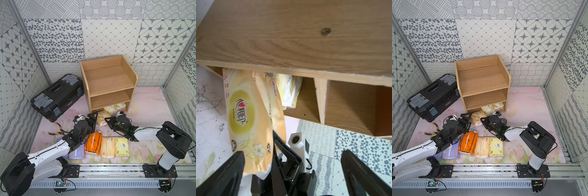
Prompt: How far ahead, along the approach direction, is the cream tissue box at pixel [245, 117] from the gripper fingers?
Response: 39 mm

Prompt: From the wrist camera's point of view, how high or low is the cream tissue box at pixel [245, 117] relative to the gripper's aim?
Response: up by 9 mm

